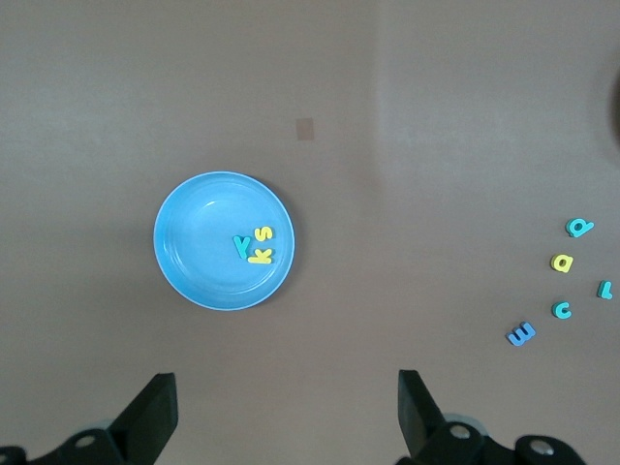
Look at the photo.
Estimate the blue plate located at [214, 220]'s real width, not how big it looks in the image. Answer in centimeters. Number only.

20

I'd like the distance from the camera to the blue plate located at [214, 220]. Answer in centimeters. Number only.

54

